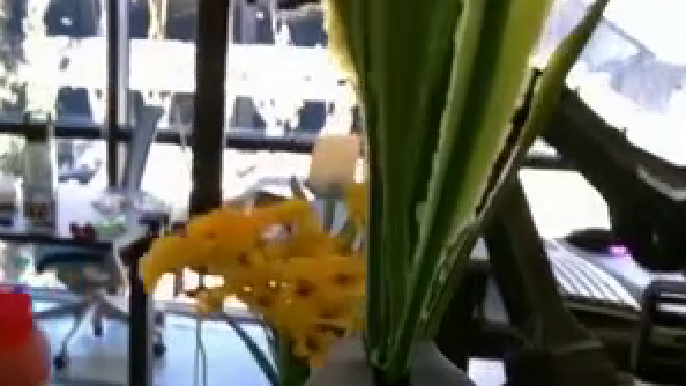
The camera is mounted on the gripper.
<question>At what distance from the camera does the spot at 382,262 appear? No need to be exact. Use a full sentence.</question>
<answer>The distance between the camera and the spot at 382,262 comes out to 0.1 meters.</answer>
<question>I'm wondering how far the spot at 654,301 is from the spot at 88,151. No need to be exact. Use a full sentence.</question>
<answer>distance from the spot at 88,151 to the spot at 654,301 is roughly 3.3 meters</answer>
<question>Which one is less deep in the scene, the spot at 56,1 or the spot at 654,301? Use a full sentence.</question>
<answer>Weighing the spot at 56,1 against the spot at 654,301 for camera distance, the nearer is the spot at 654,301.</answer>
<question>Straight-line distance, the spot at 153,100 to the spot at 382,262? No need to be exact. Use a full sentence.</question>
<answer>A straight line from the spot at 153,100 to the spot at 382,262 would be 3.4 meters long.</answer>
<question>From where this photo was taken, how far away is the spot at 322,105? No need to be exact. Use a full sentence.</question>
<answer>From the viewpoint of this photo, the spot at 322,105 is 3.1 meters away.</answer>
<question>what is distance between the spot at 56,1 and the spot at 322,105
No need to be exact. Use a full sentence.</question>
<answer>Between the spot at 56,1 and the spot at 322,105, the distance is 1.3 meters.</answer>
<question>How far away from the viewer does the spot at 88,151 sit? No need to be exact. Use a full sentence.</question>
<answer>Measured from the camera, the spot at 88,151 is 3.4 meters away.</answer>
